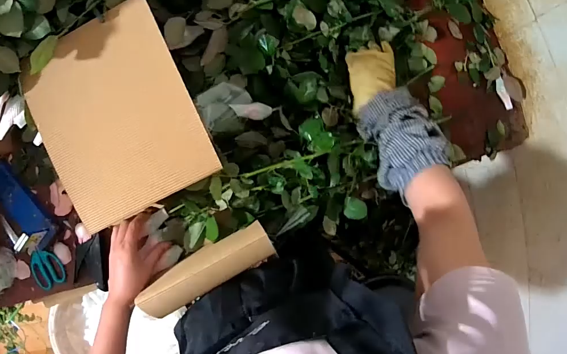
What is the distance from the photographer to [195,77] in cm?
52.5

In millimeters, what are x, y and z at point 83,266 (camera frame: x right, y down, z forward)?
(-383, 174, 582)

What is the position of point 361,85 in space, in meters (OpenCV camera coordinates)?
(0.134, -0.154, 0.572)

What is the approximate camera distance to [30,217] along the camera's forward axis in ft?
1.802

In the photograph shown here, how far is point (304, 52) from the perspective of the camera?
2.002ft

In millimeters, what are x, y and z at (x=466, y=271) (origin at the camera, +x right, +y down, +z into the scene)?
(157, 77, 262)

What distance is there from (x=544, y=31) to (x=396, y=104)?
1.701ft

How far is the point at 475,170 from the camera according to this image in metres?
1.089

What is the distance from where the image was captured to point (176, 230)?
537 mm

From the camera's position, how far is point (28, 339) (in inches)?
51.32

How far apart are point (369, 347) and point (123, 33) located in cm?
45.4

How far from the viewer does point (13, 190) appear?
556 millimetres

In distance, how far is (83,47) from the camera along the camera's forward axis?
1.312ft

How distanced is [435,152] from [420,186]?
56mm

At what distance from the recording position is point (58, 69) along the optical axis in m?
0.396
